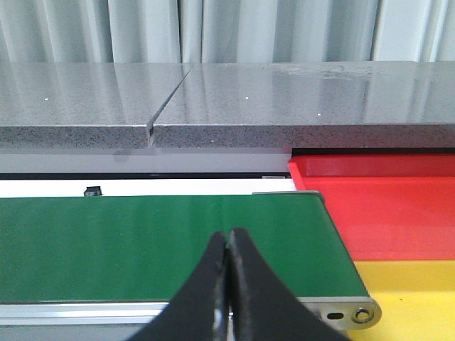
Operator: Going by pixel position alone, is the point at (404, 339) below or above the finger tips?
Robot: below
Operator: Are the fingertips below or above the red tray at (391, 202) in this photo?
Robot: below
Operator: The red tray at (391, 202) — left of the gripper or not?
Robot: no
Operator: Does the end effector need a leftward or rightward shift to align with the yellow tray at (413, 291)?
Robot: right
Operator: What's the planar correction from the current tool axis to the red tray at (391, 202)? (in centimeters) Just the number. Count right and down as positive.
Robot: (22.8, 15.2)
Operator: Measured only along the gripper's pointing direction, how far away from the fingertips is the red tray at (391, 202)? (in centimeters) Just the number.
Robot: 33.4
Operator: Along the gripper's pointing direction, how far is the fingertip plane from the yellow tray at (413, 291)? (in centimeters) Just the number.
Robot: 16.7
